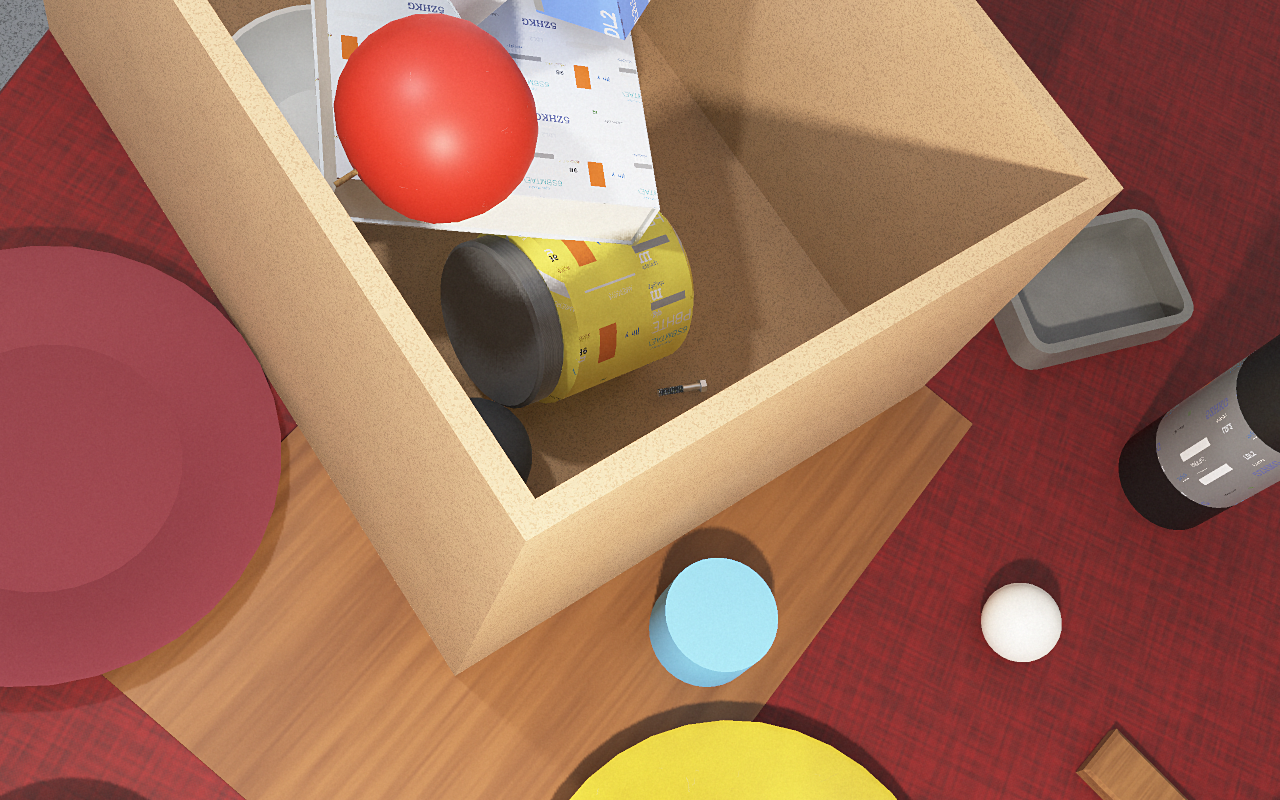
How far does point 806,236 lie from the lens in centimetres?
84.9

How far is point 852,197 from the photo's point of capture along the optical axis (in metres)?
0.795

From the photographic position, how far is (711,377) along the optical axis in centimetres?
81.6

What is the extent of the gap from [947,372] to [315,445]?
345 mm

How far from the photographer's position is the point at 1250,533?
2.817 ft

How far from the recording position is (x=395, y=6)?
0.700 metres

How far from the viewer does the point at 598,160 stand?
70.2 centimetres

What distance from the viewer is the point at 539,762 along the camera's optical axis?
725mm

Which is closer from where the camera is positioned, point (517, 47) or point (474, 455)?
point (474, 455)

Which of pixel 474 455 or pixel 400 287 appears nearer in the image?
pixel 474 455

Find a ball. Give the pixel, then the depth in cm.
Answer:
(1021, 622), 76.6 cm

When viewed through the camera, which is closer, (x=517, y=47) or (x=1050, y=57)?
(x=517, y=47)

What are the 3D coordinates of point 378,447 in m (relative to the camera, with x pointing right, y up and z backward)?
(-0.109, -0.020, -0.644)

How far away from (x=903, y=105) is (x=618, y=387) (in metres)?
0.203

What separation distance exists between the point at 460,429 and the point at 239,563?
0.217m

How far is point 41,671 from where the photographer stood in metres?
0.675

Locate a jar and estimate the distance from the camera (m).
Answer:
(564,310), 0.704 m

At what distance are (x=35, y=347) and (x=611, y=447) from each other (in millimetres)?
283

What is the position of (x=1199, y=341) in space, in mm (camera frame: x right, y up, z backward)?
(325, 34, -900)
